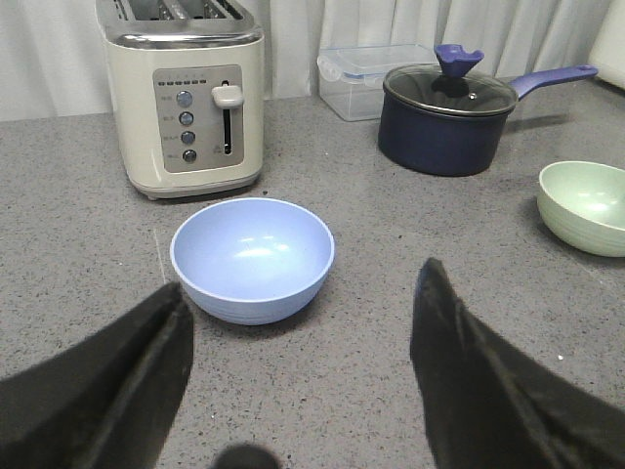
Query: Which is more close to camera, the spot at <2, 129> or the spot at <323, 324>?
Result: spot at <323, 324>
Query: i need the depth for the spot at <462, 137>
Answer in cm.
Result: 58.0
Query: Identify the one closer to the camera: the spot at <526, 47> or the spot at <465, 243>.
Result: spot at <465, 243>
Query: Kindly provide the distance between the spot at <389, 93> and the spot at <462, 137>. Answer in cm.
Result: 10.6
